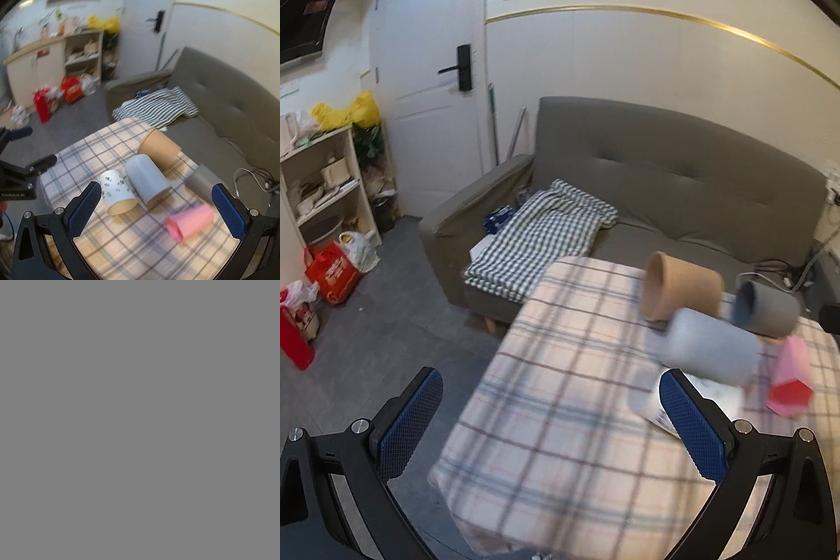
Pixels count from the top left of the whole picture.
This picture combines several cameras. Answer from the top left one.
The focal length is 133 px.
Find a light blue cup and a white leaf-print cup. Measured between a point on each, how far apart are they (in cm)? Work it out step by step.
Light blue cup: pixel (148, 181), depth ≈ 25.6 cm
White leaf-print cup: pixel (117, 196), depth ≈ 22.1 cm
Offset in the image plane ≈ 5.9 cm
Depth offset = 25.6 − 22.1 = 3.5 cm
Distance = √(offset in the image plane² + depth offset²) = √(5.9² + 3.5²) = 6.9 cm
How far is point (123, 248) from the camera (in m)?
0.207
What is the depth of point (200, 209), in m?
0.252
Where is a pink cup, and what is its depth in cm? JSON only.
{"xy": [190, 222], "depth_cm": 22.0}
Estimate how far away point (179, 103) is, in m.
0.886
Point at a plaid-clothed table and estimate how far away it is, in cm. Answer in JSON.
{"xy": [118, 247], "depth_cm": 20.5}
